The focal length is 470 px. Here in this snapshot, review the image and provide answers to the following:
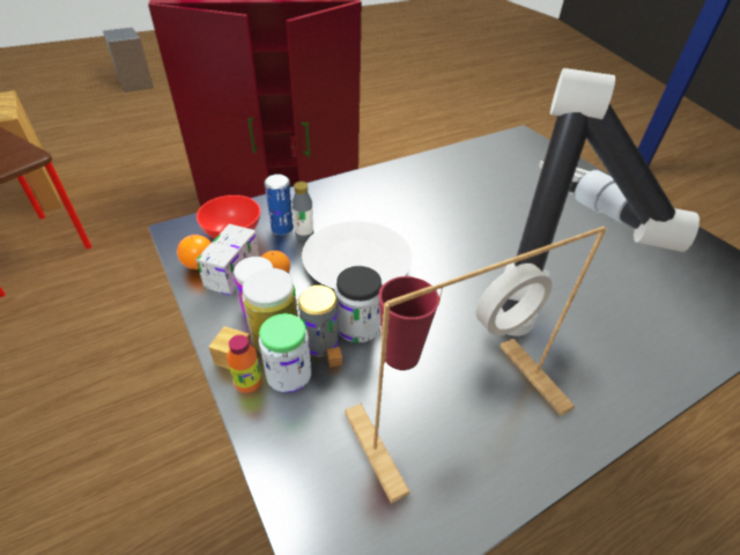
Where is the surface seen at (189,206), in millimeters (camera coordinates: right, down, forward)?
(-924, -363, 2400)

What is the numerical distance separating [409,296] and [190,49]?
1793 mm

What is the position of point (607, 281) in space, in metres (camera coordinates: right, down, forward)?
(0.517, 0.009, 1.023)

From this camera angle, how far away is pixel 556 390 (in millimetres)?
802

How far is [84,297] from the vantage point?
1.917 m

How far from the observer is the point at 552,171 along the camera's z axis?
75.0 cm

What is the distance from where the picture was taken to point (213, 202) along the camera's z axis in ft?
3.615

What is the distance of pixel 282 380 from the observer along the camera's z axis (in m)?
0.765

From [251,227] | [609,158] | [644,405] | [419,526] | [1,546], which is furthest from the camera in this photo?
[1,546]

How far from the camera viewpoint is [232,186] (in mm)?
2260

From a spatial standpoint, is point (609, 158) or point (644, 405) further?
point (644, 405)

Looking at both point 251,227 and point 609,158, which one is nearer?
point 609,158

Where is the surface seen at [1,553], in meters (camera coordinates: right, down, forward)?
(-0.973, 0.729, 1.242)

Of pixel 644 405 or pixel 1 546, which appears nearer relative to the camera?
pixel 644 405

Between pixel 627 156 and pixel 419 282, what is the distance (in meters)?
0.414

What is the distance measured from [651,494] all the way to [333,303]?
126.0cm

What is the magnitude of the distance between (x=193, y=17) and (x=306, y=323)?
153.6 cm

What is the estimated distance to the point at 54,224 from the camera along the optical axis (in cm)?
225.4

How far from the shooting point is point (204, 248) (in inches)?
38.32

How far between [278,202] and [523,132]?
0.914m

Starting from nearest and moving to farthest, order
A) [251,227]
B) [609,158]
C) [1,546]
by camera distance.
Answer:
1. [609,158]
2. [251,227]
3. [1,546]

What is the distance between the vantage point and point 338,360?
32.54 inches

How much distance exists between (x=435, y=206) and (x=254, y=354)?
25.63 inches
